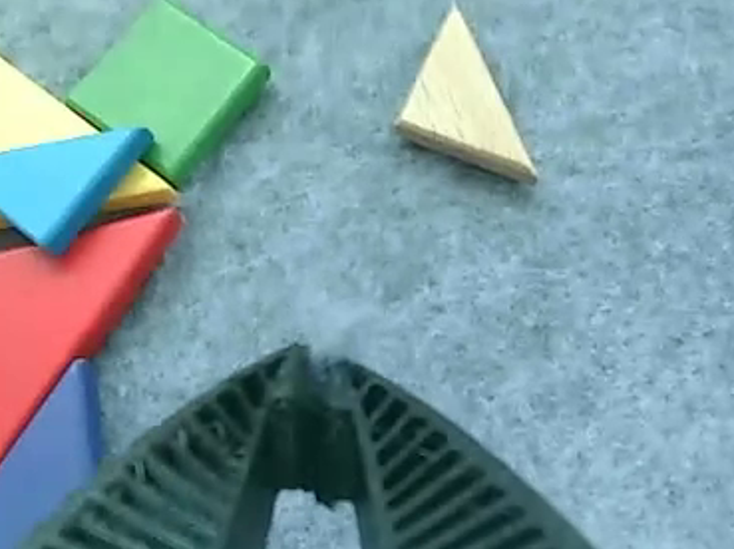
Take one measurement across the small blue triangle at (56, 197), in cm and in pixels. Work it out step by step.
True size: about 2.4 cm
Opposite edges: (46, 144), (66, 248)
Size in the image = sqrt((66 - 46)^2 + (248 - 144)^2) = 106 px
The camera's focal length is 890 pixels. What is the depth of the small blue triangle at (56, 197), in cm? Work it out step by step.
Distance from the camera = focal length * true size / size in the image = 890 * 2.4 / 106 = 20.2 cm
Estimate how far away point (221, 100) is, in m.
0.209
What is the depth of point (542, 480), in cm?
18.5
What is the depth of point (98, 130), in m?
0.213
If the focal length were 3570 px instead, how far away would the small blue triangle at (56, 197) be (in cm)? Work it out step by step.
Distance from the camera = focal length * true size / size in the image = 3570 * 2.4 / 106 = 80.8 cm
